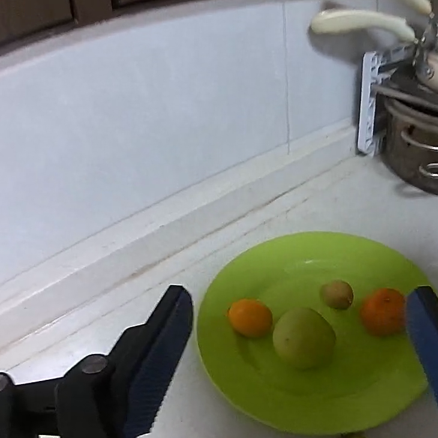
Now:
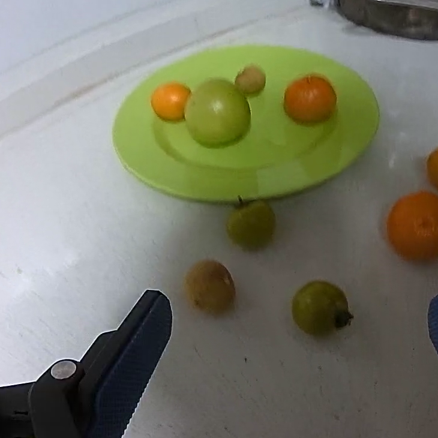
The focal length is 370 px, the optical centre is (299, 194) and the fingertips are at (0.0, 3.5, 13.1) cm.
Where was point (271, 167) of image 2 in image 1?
[360, 393]
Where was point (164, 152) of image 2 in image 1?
[255, 375]
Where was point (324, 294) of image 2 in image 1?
out of view
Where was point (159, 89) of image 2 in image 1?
[239, 305]
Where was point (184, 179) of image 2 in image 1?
[283, 412]
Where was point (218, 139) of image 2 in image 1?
[308, 366]
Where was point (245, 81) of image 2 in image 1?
[326, 298]
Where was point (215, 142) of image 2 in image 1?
[305, 368]
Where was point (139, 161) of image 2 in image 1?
[230, 386]
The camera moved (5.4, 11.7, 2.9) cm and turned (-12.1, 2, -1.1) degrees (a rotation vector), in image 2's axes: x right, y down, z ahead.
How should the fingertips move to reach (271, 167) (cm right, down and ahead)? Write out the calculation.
Match in image 1: (360, 393)
Lens distortion: too large to triangulate
Depth by eye: about 25.9 cm
Right of the camera = (x - centre x) * depth / focal length = (271 - 299) * 25.9 / 370 = -2.0 cm
Down from the camera = (y - centre y) * depth / focal length = (167 - 194) * 25.9 / 370 = -1.9 cm
Offset = (right, down, depth) - fingertips = (-2.0, -1.9, 25.9) - (0.0, 3.5, 13.1) = (-2.0, -5.4, 12.8) cm
Between the fingers? no
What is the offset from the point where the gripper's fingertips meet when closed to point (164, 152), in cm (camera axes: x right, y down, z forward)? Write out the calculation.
Match in image 1: (255, 375)
Lens distortion: too large to triangulate
Depth by eye: about 26.8 cm
Right of the camera: about -10.3 cm
Down from the camera: about -3.3 cm
Offset = (right, down, depth) - fingertips = (-10.3, -3.3, 26.8) - (0.0, 3.5, 13.1) = (-10.3, -6.8, 13.7) cm
Between the fingers? no
